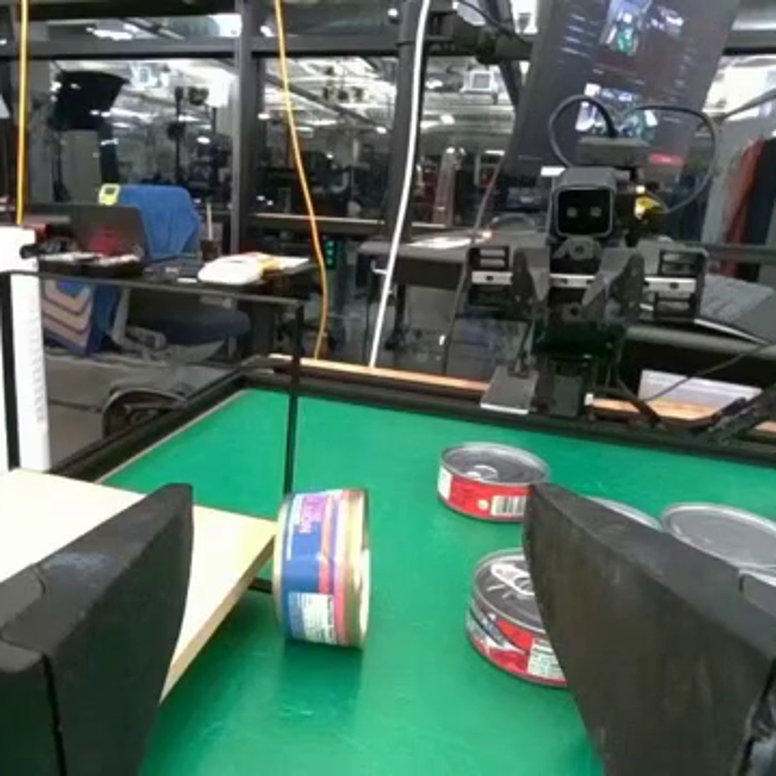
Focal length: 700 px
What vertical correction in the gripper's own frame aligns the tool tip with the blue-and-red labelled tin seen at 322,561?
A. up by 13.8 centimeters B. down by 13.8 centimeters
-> B
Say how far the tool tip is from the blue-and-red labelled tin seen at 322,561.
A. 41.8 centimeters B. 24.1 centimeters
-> B
